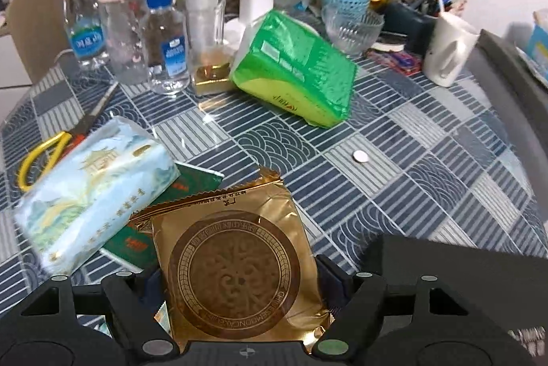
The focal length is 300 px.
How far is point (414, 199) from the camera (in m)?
0.299
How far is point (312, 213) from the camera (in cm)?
28.8
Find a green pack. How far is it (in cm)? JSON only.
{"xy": [287, 66], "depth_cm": 29.9}
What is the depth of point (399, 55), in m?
0.452
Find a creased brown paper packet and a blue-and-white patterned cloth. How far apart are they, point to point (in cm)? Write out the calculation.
Creased brown paper packet: at (236, 260), depth ~ 11.6 cm
Blue-and-white patterned cloth: at (444, 175), depth ~ 31.9 cm
Difference in the image plane ~ 25.9 cm
Depth difference = 31.9 - 11.6 = 20.3 cm
Straight-line distance = sqrt(difference in the image plane**2 + depth difference**2) = sqrt(25.9**2 + 20.3**2) = 32.9 cm
